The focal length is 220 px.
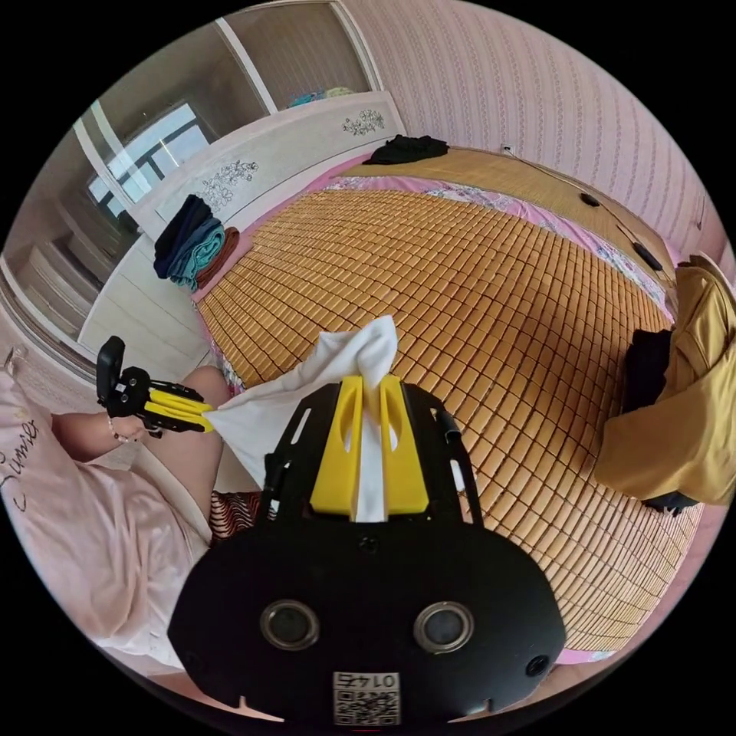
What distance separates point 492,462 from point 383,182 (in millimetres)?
1098

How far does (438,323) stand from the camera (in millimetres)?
378

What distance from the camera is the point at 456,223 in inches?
19.56

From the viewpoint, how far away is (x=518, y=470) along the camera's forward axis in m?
0.252

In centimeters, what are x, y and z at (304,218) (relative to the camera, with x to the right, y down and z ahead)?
(-26.6, -64.3, 73.0)

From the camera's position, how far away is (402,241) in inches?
19.92

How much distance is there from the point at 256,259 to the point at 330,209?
0.351 m

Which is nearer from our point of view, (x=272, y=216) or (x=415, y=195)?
(x=415, y=195)

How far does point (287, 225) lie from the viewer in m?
0.752

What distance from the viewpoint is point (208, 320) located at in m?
0.607

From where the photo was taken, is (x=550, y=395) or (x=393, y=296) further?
(x=393, y=296)

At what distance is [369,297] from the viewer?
447 mm

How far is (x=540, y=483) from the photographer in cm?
23.4

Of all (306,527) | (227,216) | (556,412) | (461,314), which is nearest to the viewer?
(306,527)

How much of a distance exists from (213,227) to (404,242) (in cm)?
70.5

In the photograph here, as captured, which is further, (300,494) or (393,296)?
(393,296)

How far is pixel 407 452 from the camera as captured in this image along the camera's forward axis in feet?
0.245

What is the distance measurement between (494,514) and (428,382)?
22.3 cm

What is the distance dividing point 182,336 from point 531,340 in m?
1.747

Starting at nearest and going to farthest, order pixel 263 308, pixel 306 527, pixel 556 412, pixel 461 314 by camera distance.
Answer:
1. pixel 306 527
2. pixel 556 412
3. pixel 461 314
4. pixel 263 308

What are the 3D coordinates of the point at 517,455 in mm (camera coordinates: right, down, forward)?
(214, 114, 261)

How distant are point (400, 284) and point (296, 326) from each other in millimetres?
247

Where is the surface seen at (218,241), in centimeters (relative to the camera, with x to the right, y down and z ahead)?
(-57.0, -50.6, 60.2)
